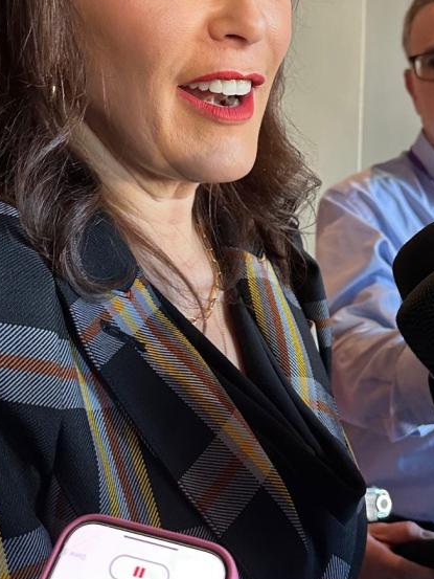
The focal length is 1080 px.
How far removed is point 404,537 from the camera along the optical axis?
838mm

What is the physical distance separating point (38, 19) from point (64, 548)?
446mm

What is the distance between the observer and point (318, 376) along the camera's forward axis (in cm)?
76

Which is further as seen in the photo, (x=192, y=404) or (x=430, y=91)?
(x=430, y=91)

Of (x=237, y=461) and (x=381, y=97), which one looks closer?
(x=237, y=461)

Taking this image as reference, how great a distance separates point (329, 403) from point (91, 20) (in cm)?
30

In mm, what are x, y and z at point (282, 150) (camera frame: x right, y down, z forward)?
(58, -122, 938)

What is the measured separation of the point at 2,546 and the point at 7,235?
0.60 feet

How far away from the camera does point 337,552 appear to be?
618 mm

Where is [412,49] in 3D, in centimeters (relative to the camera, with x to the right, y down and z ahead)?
(33, -40, 177)

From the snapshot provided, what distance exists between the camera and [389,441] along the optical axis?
1.38m

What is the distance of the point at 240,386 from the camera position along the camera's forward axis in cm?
59

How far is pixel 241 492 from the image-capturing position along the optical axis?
1.81ft

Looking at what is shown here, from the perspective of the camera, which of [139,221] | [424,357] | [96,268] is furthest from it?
[139,221]

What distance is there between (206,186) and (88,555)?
1.89 ft

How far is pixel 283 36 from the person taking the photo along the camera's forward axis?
718mm

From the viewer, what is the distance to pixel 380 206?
154 cm

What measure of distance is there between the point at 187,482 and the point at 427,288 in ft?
0.61

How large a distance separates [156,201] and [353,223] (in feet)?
2.69

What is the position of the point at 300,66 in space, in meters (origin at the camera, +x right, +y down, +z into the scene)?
(0.18, -0.49, 2.33)

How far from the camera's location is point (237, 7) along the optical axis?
0.63m

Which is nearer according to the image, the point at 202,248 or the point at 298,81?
the point at 202,248

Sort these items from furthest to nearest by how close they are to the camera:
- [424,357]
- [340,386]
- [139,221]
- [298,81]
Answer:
[298,81]
[340,386]
[139,221]
[424,357]
